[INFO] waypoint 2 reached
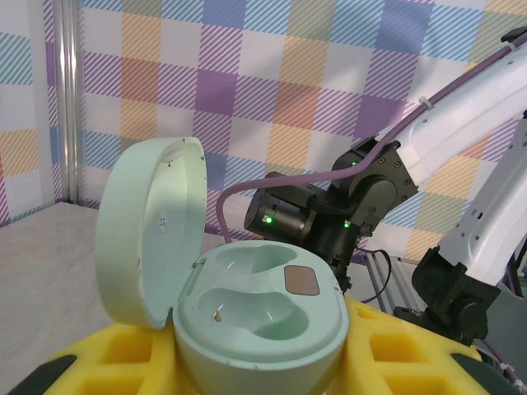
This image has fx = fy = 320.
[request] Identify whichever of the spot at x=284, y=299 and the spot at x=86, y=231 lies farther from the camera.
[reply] the spot at x=86, y=231
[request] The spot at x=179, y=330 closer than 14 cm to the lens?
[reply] yes
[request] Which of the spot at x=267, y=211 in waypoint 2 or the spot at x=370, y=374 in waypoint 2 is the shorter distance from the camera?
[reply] the spot at x=370, y=374 in waypoint 2
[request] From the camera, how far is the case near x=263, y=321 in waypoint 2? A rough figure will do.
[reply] 8 cm
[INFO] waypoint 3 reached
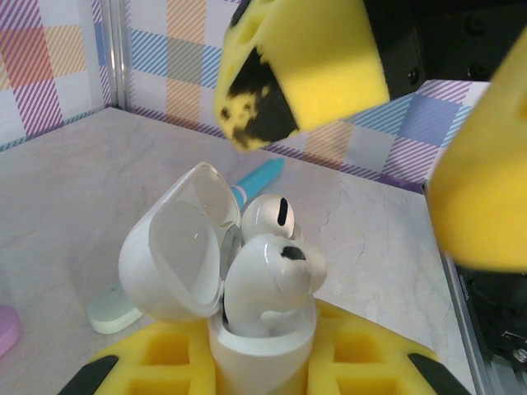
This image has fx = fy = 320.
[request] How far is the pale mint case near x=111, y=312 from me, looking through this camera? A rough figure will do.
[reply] 29 cm
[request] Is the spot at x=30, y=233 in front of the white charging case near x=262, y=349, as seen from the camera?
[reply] no
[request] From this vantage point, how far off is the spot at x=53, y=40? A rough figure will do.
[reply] 60 cm
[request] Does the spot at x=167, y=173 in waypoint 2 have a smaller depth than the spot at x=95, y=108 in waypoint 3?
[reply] yes
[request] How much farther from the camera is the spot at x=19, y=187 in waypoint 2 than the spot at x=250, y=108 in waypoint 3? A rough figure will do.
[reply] 58 cm
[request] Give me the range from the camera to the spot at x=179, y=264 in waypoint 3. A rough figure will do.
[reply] 6 cm
